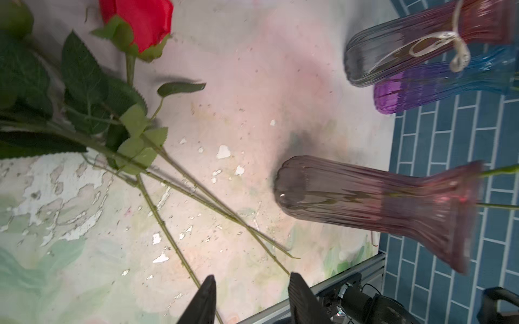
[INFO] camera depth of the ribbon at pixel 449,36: 276 millimeters
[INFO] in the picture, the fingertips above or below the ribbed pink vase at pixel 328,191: Below
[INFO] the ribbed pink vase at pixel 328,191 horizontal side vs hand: Right
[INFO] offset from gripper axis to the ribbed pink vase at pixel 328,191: 103 millimeters to the right / 35 millimeters down
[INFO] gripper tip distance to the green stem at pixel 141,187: 161 millimeters
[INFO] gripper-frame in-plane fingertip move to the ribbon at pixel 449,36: 302 millimeters to the right / 142 millimeters up
